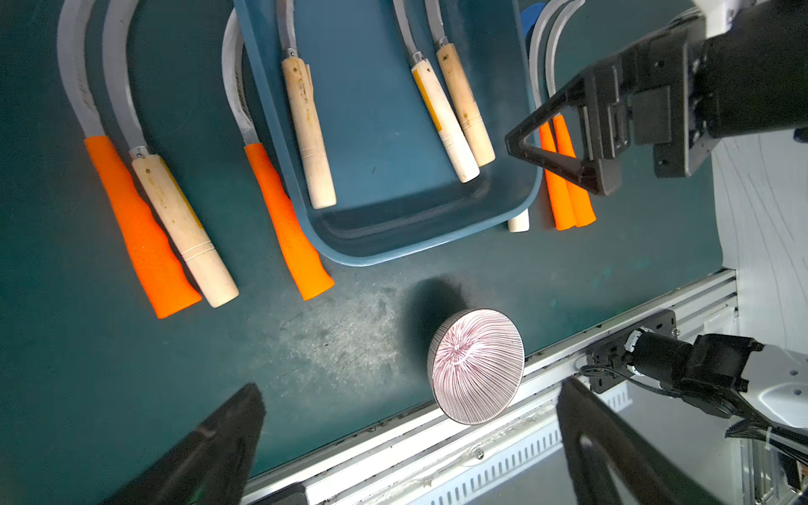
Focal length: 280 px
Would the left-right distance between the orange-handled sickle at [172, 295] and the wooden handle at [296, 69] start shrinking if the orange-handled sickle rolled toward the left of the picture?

No

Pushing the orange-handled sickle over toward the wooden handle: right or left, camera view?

Right

